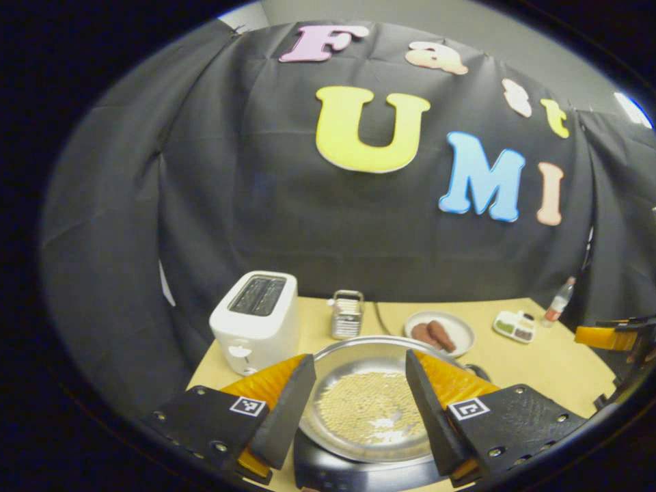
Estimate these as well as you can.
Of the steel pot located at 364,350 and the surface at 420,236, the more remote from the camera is the surface at 420,236.
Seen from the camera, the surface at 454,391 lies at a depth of 2.9 in.
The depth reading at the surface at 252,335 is 12.2 in.
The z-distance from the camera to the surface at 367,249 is 26.6 in.
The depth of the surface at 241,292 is 16.7 in.
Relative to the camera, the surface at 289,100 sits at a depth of 20.6 in.
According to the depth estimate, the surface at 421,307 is 26.6 in from the camera.
